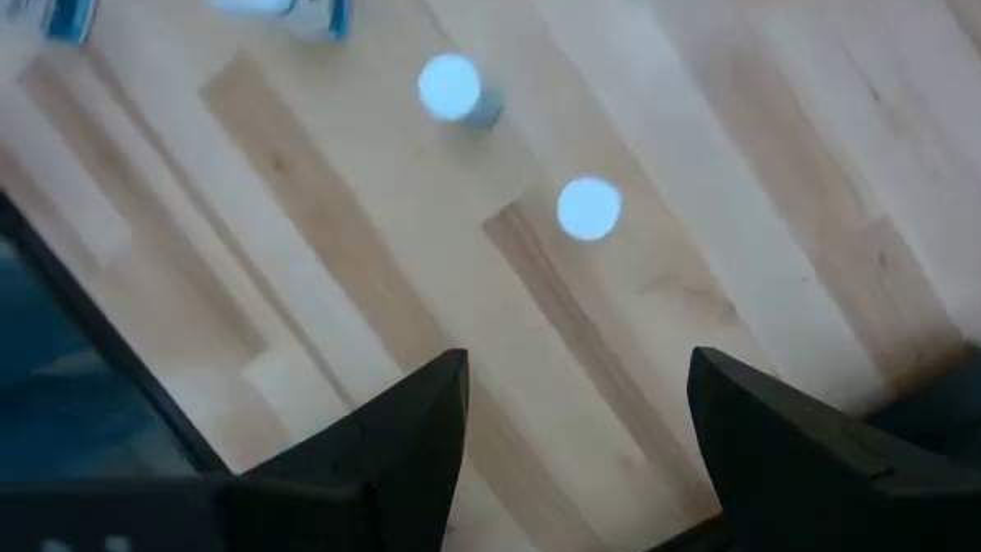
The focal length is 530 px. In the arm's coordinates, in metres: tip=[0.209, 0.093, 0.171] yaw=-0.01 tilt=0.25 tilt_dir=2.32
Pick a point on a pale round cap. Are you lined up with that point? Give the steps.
Pale round cap: at (589, 201)
Spot straight below the gripper: (614, 258)
Error right in the image ≈ -0.009 m
Error up in the image ≈ 0.032 m
Image right, in the arm's axes = (cos(yaw), sin(yaw)) = (cos(-0.01), sin(-0.01)) = (1.000, -0.010)
Image up, in the arm's axes = (-sin(yaw), cos(yaw)) = (0.010, 1.000)
Move = error right × image right + error up × image up = -0.009 × (1.000, -0.010) + 0.032 × (0.010, 1.000) = (-0.009, 0.032) m
Target = tip + move = (0.209, 0.093) + (-0.009, 0.032) = (0.200, 0.125) m
Length of the move = √((-0.009)² + 0.032²) = 0.033 m
Lined up (within 0.02 m)? 0.033 ≥ 0.02, so no
